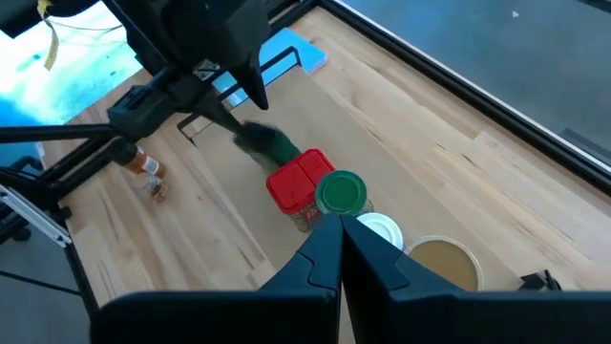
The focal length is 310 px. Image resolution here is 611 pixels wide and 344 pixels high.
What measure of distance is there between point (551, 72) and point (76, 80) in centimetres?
276.8

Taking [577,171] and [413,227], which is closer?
[413,227]

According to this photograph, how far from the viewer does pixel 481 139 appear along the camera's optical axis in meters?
0.53

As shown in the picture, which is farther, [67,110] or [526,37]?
[67,110]

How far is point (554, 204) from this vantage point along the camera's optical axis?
0.46 meters

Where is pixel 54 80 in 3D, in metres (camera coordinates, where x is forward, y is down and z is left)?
(2.108, -0.637, 1.766)

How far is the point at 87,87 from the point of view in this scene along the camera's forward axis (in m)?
2.01

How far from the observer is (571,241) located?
0.44 meters

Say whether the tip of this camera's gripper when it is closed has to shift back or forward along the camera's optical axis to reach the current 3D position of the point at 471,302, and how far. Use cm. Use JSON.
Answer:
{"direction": "back", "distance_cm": 7.5}

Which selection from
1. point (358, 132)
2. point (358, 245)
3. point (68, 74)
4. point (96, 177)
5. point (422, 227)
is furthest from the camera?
point (68, 74)

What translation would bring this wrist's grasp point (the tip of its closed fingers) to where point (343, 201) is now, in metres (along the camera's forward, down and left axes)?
(0.153, 0.005, -0.016)

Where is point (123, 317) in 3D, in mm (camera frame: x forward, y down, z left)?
(35, 16, 21)

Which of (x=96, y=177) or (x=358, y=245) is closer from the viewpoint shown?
(x=358, y=245)

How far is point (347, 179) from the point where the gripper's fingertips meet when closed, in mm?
161

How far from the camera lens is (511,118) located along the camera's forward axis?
516mm

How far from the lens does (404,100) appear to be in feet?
1.92

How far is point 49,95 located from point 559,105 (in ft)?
9.65

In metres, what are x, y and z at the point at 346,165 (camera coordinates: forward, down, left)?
(0.391, -0.010, -0.043)

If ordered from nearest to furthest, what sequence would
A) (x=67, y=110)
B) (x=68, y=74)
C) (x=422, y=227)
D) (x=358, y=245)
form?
(x=358, y=245)
(x=422, y=227)
(x=67, y=110)
(x=68, y=74)

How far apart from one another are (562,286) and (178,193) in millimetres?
634

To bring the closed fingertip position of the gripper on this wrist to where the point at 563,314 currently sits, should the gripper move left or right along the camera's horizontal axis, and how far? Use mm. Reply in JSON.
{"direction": "right", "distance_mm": 18}

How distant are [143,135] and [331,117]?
0.26 metres

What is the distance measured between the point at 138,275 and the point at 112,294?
0.05 metres

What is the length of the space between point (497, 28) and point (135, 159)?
70.64 inches

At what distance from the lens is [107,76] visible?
6.626 ft

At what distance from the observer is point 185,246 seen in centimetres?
54.5

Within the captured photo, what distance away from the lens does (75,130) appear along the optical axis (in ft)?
1.87
